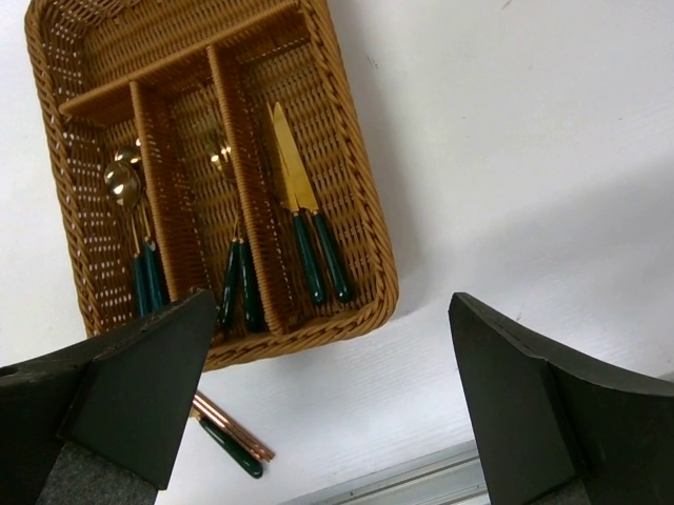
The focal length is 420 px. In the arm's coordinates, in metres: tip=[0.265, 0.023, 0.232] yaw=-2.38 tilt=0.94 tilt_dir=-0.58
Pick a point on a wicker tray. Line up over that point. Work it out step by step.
Wicker tray: at (160, 73)
Going straight down, the gripper lands at: (416, 279)
Gap right in the picture ≈ -0.221 m
Gap up in the picture ≈ 0.187 m
Picture right, in the arm's axes = (cos(yaw), sin(yaw)) = (cos(-2.38), sin(-2.38)) = (-0.724, -0.690)
Picture up, in the arm's axes = (-sin(yaw), cos(yaw)) = (0.690, -0.724)
Move = gap right × picture right + gap up × picture up = -0.221 × (-0.724, -0.690) + 0.187 × (0.690, -0.724) = (0.289, 0.017) m
Goal = tip + move = (0.265, 0.023) + (0.289, 0.017) = (0.554, 0.040) m
Distance to move = √(0.289² + 0.017²) = 0.289 m
Lined up before the move (within 0.02 m)? 0.289 ≥ 0.02, so no
